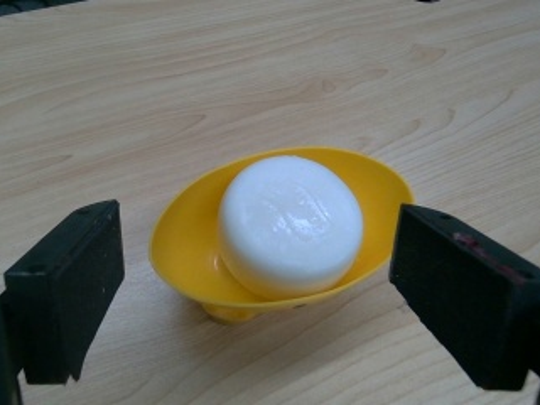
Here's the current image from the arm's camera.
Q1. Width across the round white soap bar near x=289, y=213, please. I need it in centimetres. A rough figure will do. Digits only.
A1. 6

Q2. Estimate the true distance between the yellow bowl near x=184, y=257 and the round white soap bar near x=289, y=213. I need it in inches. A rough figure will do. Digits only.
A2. 2

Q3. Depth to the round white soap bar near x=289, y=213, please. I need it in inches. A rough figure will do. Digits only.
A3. 6

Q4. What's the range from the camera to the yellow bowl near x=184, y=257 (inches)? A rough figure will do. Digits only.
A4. 7

